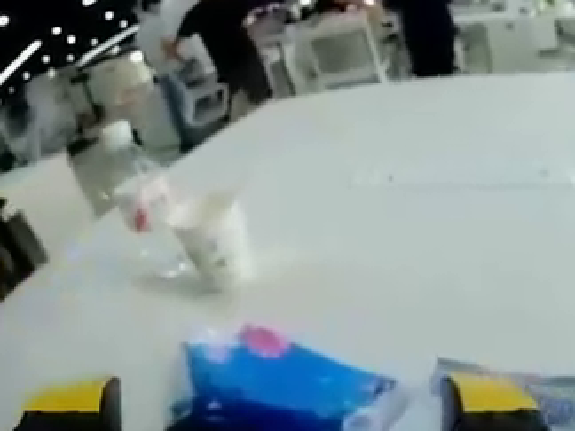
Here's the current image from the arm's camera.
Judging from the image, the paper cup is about 9.2 cm long.
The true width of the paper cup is 6.0 cm.
